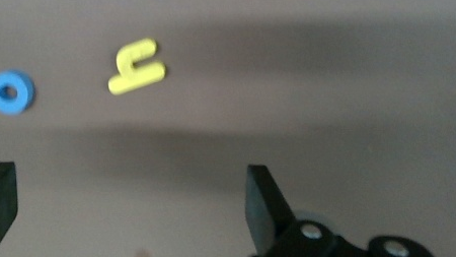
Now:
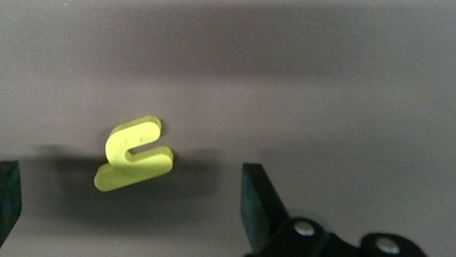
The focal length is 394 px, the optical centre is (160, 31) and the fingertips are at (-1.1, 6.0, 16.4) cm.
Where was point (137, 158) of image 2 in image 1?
[139, 70]
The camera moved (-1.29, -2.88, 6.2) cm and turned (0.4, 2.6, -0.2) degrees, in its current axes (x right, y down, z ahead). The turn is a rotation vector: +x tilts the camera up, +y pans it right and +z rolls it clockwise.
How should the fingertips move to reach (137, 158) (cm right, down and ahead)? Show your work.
Match in image 1: (139, 70)
Lens distortion: small
Corrected for the turn = (139, 70) rotated by (-0.4, -2.6, 0.2) degrees = (121, 73)
Parallax in y = 73 - 158 = -85 px
Pixels from centre = 73 - 31 = 42 px
Depth = (focal length · move down - pixels from centre · move ahead) / parallax = (394 · (-2.88) - 42 · 6.2) / (-85) = (-1134.72 - 260.4) / (-85) = -1395.12 / (-85) = 16.4 cm
Right of the camera = (x - centre x) · depth / focal length = (137 - 160) · 16.4 / 394 = -1.0 cm
Down from the camera = (y - centre y) · depth / focal length = (158 - 31) · 16.4 / 394 = 5.3 cm
From the fingertips = (right, down, depth) - fingertips = (-1.0, 5.3, 16.4) - (-1.1, 6.0, 16.4) = (0.1, -0.7, 0.0) cm
Would the fingertips close on that exact spot? yes
